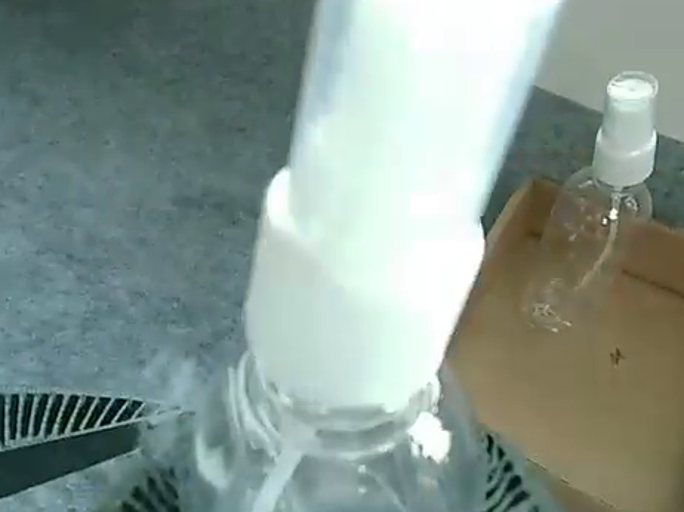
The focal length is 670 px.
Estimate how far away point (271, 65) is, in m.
0.476
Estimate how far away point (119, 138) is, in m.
0.434
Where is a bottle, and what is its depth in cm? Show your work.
Position in the image: (606, 199)
Opposite edges: (563, 187), (639, 221)
Span in the image = sqrt((639 - 563)**2 + (221 - 187)**2) = 83 px
Real span ~ 3.5 cm
Distance = focal length * real span / span in the image = 670 * 3.5 / 83 = 28.3 cm
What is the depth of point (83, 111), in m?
0.448
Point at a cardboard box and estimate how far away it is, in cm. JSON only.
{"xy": [655, 415], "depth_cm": 32.6}
